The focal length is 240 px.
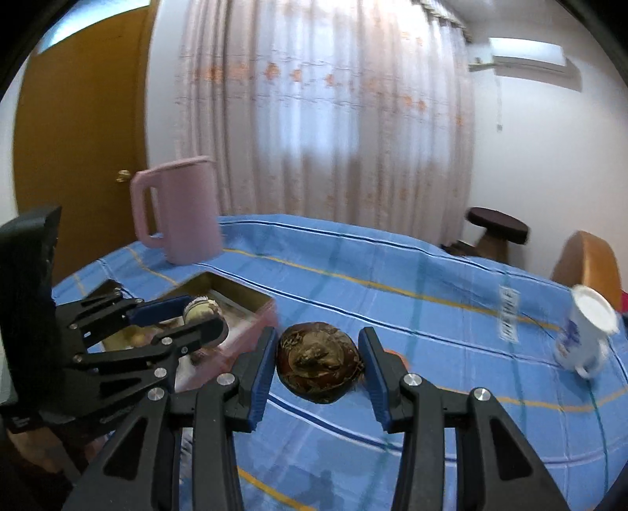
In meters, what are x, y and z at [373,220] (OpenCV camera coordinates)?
(0.360, -0.315, 1.472)

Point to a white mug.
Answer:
(585, 338)

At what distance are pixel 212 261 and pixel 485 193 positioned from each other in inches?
97.76

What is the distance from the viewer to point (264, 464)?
5.81 inches

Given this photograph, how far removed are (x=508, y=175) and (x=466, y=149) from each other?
50.2 cm

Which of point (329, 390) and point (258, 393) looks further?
point (329, 390)

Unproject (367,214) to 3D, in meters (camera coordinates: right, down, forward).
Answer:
(0.311, -0.349, 1.440)

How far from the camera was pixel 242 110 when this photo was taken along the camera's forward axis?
2.840 ft

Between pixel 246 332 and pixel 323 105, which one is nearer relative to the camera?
pixel 246 332

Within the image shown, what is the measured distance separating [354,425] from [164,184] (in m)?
0.49

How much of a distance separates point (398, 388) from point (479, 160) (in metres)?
2.60

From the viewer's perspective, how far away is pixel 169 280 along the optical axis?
390 mm

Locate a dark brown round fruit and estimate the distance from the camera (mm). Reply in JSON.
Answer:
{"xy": [320, 366], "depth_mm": 96}

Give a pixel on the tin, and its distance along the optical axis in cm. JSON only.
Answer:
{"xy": [236, 293], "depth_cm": 32.7}

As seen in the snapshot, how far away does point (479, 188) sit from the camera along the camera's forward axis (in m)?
1.92

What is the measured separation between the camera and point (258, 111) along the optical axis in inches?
36.79

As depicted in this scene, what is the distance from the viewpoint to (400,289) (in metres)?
0.36

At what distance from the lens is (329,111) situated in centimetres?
107.3

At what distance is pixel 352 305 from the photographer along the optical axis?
33.9cm
